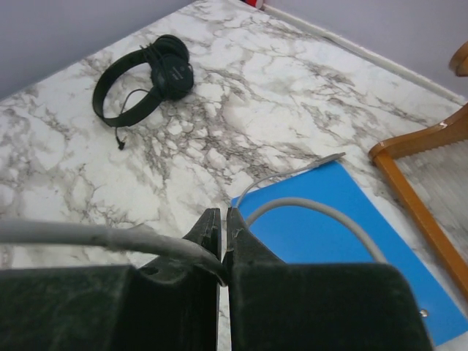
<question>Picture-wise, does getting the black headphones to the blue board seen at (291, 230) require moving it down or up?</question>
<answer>Down</answer>
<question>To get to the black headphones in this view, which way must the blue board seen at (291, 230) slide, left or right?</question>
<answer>Left</answer>
